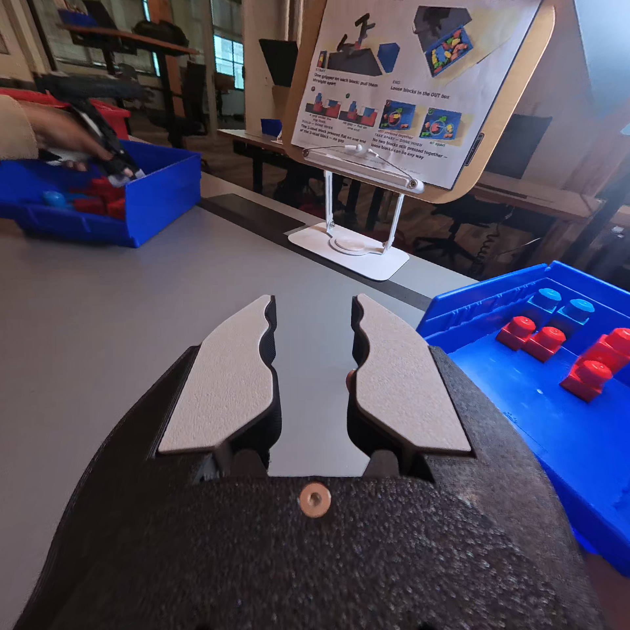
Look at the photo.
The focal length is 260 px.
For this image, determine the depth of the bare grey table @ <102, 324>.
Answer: Roughly 301mm from the viewpoint.
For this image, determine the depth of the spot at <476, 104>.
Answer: Roughly 342mm from the viewpoint.
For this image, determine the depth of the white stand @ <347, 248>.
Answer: Roughly 528mm from the viewpoint.
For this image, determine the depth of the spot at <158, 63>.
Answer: Roughly 2565mm from the viewpoint.
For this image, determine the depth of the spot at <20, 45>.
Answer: Roughly 4475mm from the viewpoint.
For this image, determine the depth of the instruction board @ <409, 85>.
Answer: Roughly 371mm from the viewpoint.
